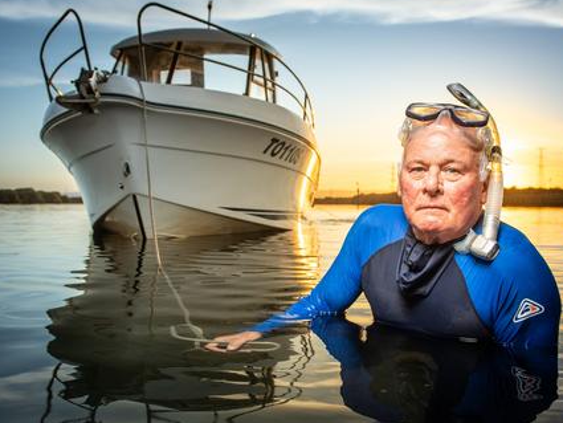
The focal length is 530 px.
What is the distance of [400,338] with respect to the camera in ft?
8.66

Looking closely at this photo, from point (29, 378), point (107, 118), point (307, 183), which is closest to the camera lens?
point (29, 378)

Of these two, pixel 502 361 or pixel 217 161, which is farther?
pixel 217 161

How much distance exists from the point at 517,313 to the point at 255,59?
9078 millimetres

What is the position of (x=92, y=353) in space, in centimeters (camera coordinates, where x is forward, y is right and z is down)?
(248, -87, 65)

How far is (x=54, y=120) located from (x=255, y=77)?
3727 mm

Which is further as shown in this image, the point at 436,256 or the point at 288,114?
the point at 288,114

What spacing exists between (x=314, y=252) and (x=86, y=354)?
576 centimetres

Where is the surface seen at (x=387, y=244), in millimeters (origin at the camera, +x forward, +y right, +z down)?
(2683, 537, 167)

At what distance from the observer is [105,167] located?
9006 mm

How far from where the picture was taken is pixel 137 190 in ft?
28.6

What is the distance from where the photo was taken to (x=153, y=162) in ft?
28.2

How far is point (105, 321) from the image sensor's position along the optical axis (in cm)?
320

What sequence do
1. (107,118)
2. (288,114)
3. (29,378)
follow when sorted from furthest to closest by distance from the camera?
(288,114), (107,118), (29,378)

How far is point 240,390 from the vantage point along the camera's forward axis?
198cm

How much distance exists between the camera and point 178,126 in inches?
336

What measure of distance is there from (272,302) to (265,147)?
602 cm

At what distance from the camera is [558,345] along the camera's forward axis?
8.87ft

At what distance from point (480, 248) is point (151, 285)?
10.2 ft

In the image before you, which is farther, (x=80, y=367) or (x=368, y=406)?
(x=80, y=367)

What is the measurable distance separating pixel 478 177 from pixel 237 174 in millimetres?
7372

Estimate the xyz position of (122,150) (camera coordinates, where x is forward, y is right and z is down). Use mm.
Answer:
(8501, -2534, -975)

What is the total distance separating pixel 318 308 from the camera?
10.4 ft
